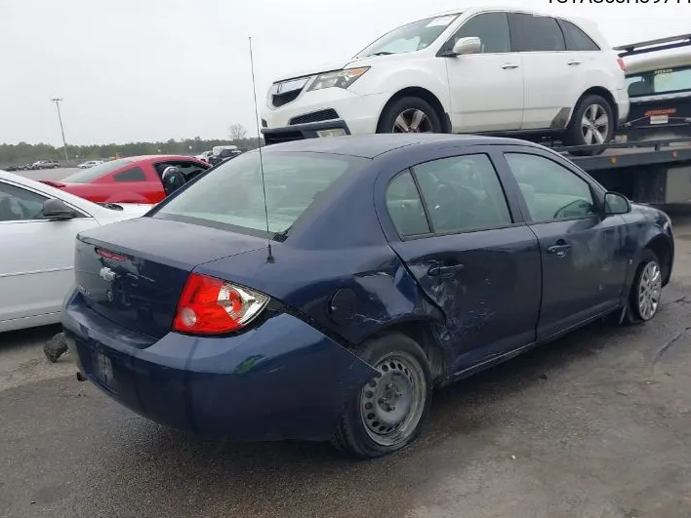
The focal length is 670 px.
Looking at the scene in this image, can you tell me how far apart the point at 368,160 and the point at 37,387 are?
104 inches

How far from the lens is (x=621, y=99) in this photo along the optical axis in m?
8.44

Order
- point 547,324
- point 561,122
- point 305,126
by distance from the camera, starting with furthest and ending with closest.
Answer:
point 561,122 > point 305,126 > point 547,324

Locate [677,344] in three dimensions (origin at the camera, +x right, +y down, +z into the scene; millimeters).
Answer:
(2359, 610, 4744)

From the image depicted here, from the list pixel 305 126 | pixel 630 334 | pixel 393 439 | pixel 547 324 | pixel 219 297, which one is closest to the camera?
pixel 219 297

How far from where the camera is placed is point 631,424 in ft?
11.5

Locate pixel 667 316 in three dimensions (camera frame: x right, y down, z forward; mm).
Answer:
(2612, 468, 5434)

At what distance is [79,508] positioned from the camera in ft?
9.39

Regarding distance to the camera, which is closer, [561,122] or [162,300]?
[162,300]

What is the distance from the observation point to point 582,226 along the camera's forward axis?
169 inches

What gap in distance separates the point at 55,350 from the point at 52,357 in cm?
5

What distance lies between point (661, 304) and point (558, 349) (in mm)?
1646

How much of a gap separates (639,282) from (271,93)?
13.4 ft

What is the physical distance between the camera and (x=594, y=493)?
2853 millimetres

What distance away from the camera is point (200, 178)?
4.04 m

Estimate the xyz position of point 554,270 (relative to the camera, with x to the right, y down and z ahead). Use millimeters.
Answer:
(1250, 70, 4005)

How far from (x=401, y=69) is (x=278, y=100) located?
1.33m

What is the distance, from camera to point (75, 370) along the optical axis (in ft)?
15.0

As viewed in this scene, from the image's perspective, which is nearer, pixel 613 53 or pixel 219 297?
pixel 219 297

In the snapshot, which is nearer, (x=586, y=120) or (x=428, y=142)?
(x=428, y=142)

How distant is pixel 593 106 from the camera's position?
820 cm

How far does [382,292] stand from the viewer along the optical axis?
9.95ft

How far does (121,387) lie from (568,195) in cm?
301
